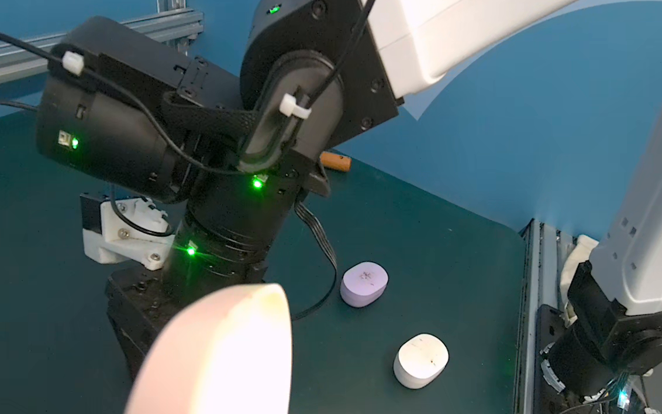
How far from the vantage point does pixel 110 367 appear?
331 mm

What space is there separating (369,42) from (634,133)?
0.577 meters

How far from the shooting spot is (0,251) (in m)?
0.400

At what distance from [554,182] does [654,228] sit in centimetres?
38.8

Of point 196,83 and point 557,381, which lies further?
point 557,381

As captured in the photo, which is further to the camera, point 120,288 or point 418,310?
point 418,310

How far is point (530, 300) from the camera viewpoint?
0.505 m

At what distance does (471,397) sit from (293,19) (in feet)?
1.188

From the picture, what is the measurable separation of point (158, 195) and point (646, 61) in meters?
0.619

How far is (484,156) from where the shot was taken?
2.169 feet

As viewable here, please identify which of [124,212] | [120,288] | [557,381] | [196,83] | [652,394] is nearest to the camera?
[196,83]

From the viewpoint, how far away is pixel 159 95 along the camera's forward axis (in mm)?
192

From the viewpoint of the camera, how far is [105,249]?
0.286 metres

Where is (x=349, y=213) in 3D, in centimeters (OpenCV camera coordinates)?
(2.8, 1.4, 56.9)

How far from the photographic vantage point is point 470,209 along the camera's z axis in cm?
71.0

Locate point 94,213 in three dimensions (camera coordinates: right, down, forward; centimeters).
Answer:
(-15.9, 0.7, 28.0)

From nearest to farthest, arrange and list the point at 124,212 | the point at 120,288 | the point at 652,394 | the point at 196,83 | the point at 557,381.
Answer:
1. the point at 196,83
2. the point at 120,288
3. the point at 124,212
4. the point at 557,381
5. the point at 652,394

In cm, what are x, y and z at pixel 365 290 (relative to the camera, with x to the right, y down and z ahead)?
(3.9, 8.9, 42.4)

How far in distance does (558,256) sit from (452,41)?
1.785 ft

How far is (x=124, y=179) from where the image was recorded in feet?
0.664

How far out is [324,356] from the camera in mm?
379

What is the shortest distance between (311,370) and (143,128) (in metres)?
0.256
